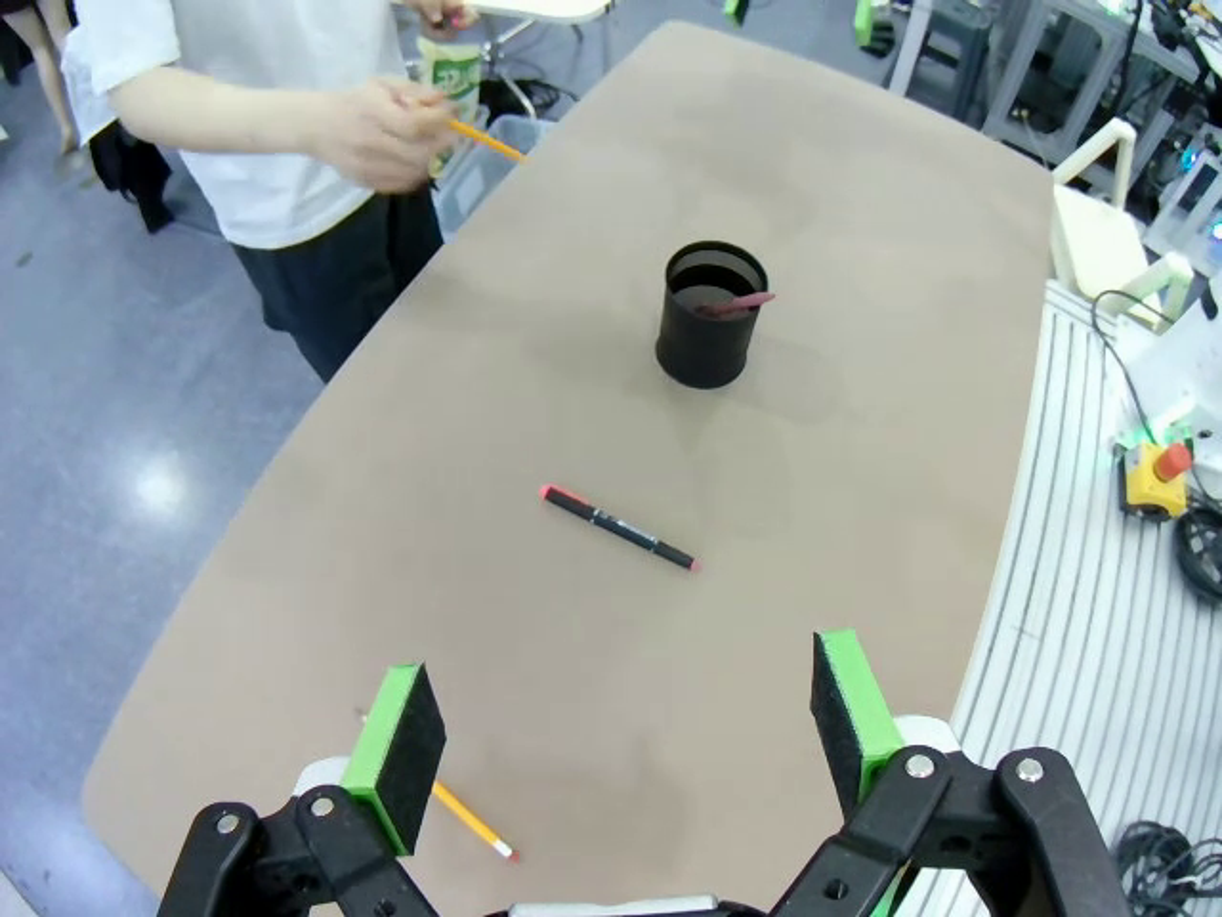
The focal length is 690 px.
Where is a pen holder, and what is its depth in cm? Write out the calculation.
Location: (701, 348)
Opposite edges: (685, 385), (726, 244)
Apparent size = √((726 − 685)² + (385 − 244)²) = 147 px
Actual size ≈ 12.7 cm
Distance from the camera = focal length × actual size ÷ apparent size = 690 × 12.7 ÷ 147 = 59.6 cm
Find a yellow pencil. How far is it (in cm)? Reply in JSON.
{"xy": [485, 831], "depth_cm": 43.8}
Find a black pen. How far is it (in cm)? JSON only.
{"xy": [548, 491], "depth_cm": 54.8}
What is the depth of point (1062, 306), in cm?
84.1
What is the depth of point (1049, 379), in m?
0.78
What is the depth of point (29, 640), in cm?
135.3
